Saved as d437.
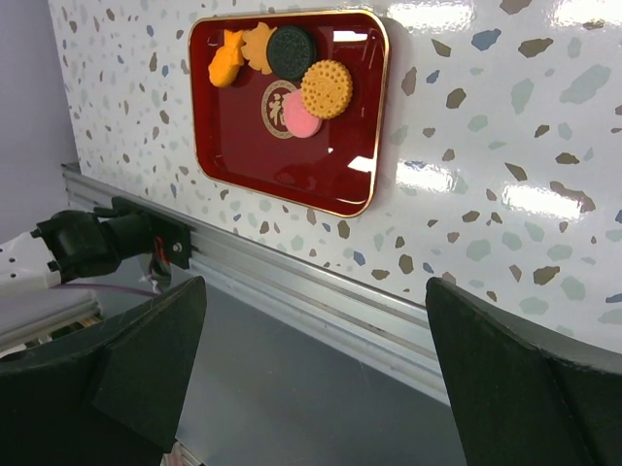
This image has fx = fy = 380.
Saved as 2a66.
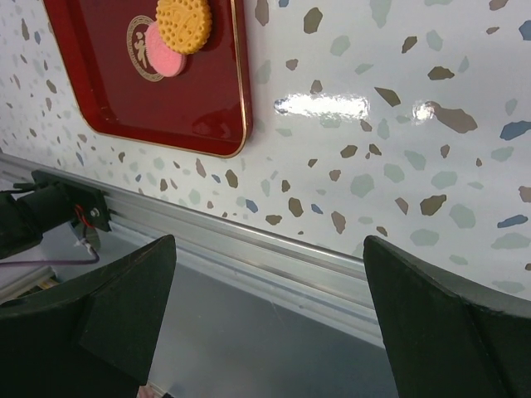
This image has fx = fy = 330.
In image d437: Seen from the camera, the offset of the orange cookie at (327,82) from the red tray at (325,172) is 0.001 metres to the right, 0.069 metres up and 0.048 metres back.
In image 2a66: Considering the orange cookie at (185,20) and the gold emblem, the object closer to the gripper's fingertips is the orange cookie.
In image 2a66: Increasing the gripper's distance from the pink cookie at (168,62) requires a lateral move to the right.
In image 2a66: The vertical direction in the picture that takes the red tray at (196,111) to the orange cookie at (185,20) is up.
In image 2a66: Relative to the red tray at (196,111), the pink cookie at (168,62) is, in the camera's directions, 0.019 metres to the left, 0.037 metres up and 0.020 metres back.
